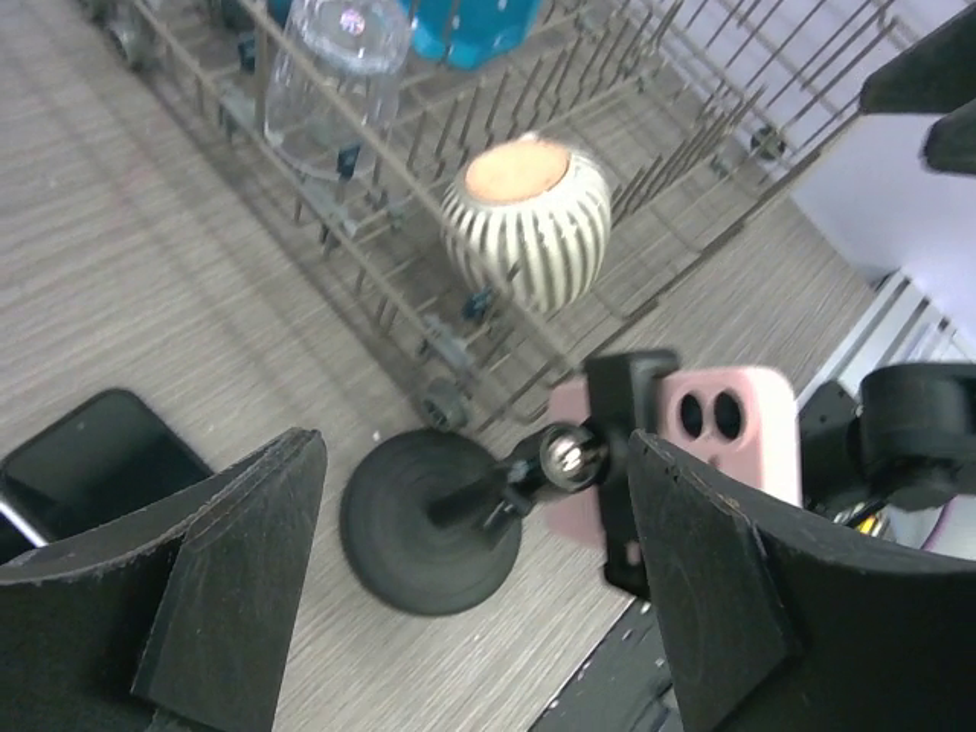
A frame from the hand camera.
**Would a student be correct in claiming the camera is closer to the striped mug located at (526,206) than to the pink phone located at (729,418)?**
no

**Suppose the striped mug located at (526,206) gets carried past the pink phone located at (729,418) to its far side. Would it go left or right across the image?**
right

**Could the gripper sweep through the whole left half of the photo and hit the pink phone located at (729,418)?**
no

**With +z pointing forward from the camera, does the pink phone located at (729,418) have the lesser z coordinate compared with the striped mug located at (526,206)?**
yes

